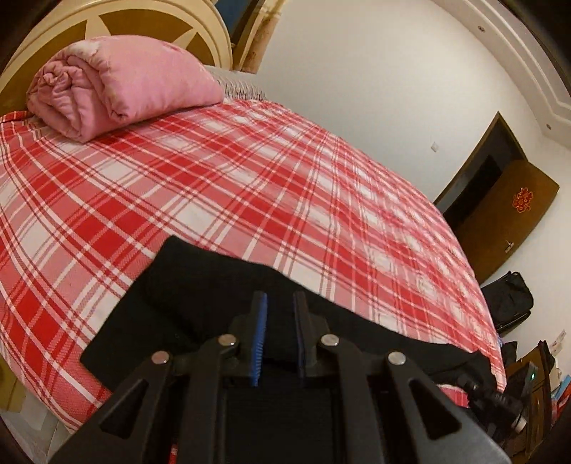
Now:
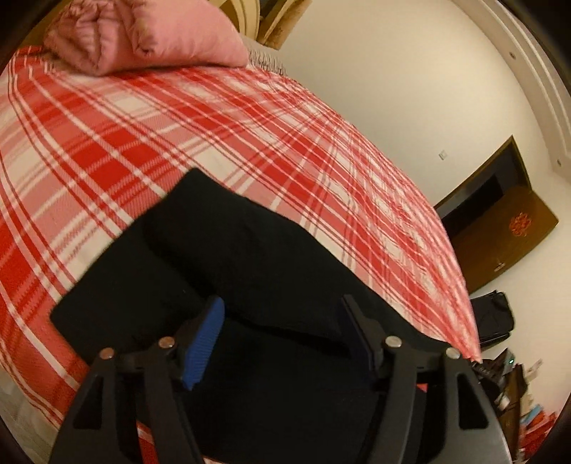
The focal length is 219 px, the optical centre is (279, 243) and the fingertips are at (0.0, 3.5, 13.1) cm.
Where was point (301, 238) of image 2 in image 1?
[271, 278]
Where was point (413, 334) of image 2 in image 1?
[399, 342]
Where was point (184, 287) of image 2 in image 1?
[175, 332]
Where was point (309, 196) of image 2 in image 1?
[286, 230]
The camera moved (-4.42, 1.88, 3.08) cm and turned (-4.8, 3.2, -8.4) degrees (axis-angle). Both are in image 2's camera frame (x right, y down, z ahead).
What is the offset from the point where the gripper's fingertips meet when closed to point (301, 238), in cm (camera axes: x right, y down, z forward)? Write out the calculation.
In image 1: (271, 278)
Lens distortion: small
Corrected for the turn = (271, 278) rotated by (4.8, -3.2, 8.4) degrees = (255, 257)
Disparity in x = 255 - 301 = -46 px
Pixels from centre = 255 - 279 = -24 px
Depth = (focal length · move right - pixels from centre · move ahead) / disparity = (219 · (-4.42) - (-24) · 3.08) / (-46) = (-967.98 - (-73.92)) / (-46) = -894.06 / (-46) = 19.4 cm
Right of the camera = (x - centre x) · depth / focal length = (301 - 279) · 19.4 / 219 = 1.9 cm
Down from the camera = (y - centre y) · depth / focal length = (238 - 243) · 19.4 / 219 = -0.4 cm
Offset = (right, down, depth) - fingertips = (1.9, -0.4, 19.4) - (0.0, 3.5, 13.1) = (1.9, -3.9, 6.3) cm
Between the fingers? no
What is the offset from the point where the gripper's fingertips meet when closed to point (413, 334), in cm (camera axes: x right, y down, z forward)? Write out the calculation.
In image 1: (399, 342)
Lens distortion: too large to triangulate
Estimated depth ≈ 23.8 cm
Right of the camera ≈ 18.3 cm
Down from the camera ≈ 12.4 cm
Offset = (right, down, depth) - fingertips = (18.3, 12.4, 23.8) - (0.0, 3.5, 13.1) = (18.3, 8.9, 10.7) cm
Between the fingers? no
